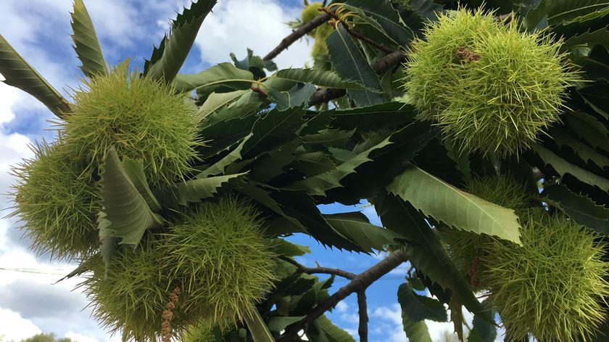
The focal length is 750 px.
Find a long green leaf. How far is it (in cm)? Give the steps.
Position in the image: (454, 205)
Edge pixels: (394, 179), (519, 233)
Span in the image = sqrt((519 - 394)**2 + (233 - 179)**2) = 136 px
Actual span ~ 6.8 cm
Distance = focal length * actual span / span in the image = 750 * 6.8 / 136 = 37.5 cm
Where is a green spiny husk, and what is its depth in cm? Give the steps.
Position in the image: (488, 81)
Edge pixels: (409, 54), (562, 106)
Span in the image = sqrt((562 - 409)**2 + (106 - 54)**2) = 162 px
Actual span ~ 7.9 cm
Distance = focal length * actual span / span in the image = 750 * 7.9 / 162 = 36.6 cm
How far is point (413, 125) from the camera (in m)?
0.402
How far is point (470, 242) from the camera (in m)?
0.393
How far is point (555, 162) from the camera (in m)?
0.403
